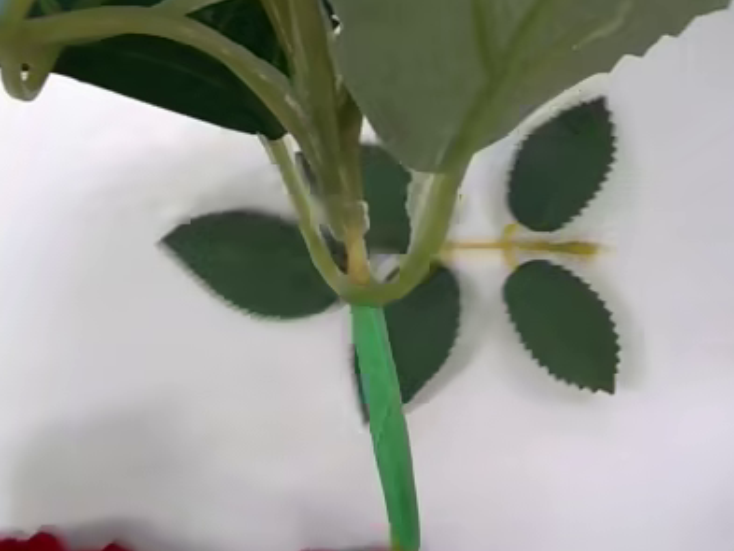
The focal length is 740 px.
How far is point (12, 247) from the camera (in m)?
0.284
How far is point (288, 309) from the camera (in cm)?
25.3
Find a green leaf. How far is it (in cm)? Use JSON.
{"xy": [559, 322], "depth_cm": 22.2}
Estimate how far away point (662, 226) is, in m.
0.225
